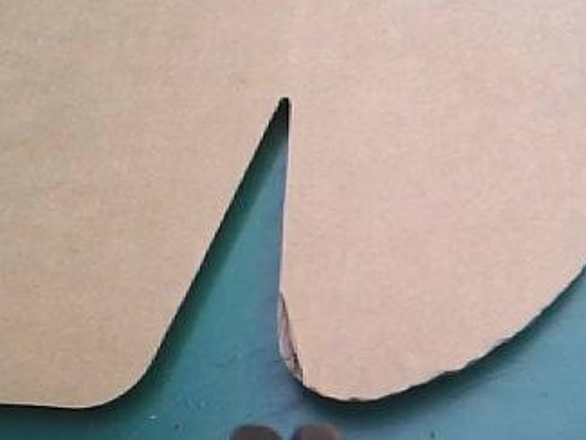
Operator: what is distance of the spot at column 181, row 314 to the camera
In inches, please. Format: JSON
Robot: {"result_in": 9.5}
Operator: Could you figure out which of the spot at column 345, row 55 and the spot at column 469, row 354 is farther away? Format: JSON
Robot: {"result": "spot at column 345, row 55"}
Operator: What depth does the camera see the spot at column 505, row 417 at (inches)? Format: JSON
Robot: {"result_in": 8.7}
